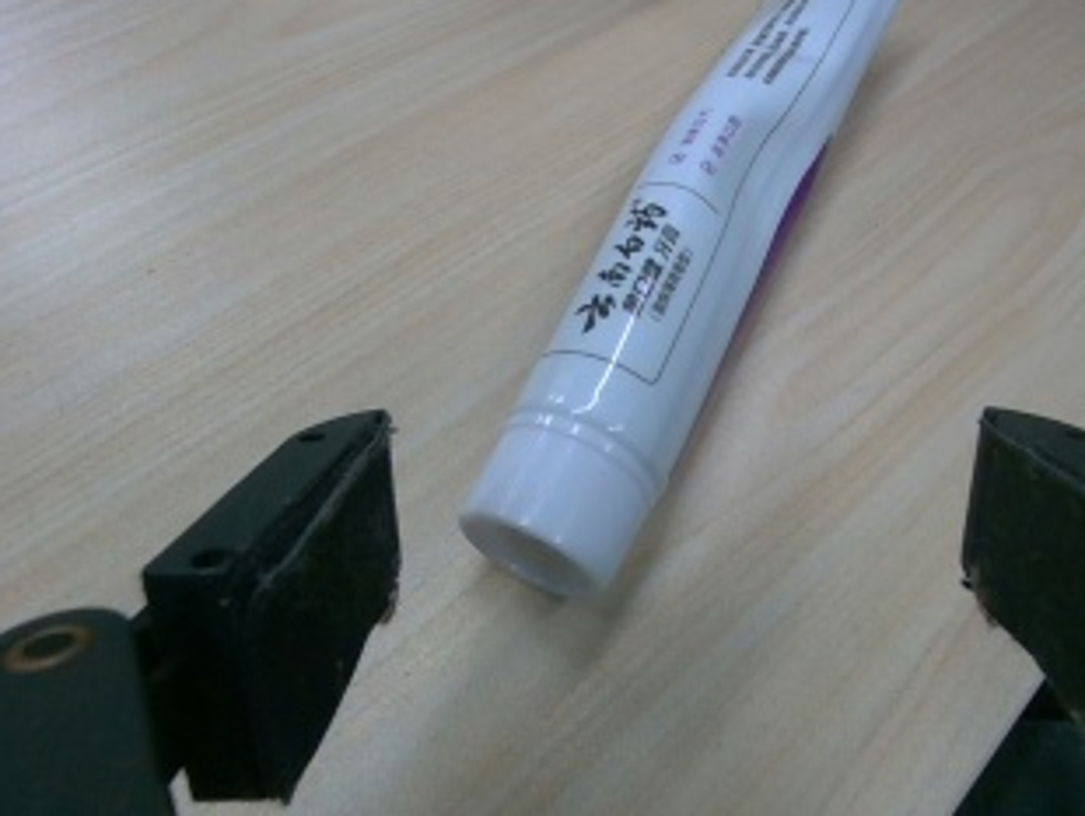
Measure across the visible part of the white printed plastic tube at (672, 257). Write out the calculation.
Real size ≈ 2.9 cm
Endpoints: (615, 229), (747, 294)
Size in pixels = √((747 - 615)² + (294 - 229)²) = 147 px
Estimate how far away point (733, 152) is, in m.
0.16
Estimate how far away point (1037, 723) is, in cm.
12.9
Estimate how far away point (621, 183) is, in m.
0.19
